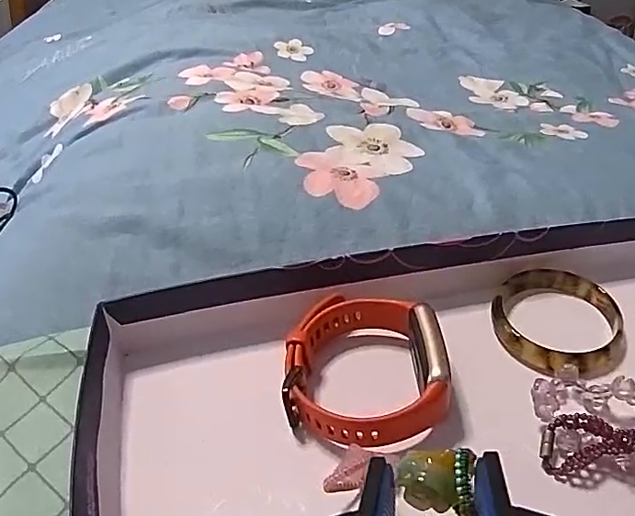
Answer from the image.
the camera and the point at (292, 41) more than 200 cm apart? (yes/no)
No.
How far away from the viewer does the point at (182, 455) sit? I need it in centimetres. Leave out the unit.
20.1
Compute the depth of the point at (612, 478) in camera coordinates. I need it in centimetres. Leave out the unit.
17.4
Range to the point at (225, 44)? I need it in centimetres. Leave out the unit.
79.8
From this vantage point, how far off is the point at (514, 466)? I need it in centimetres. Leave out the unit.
18.4
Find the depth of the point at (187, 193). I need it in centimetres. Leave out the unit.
45.8
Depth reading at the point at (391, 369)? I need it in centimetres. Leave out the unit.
22.7
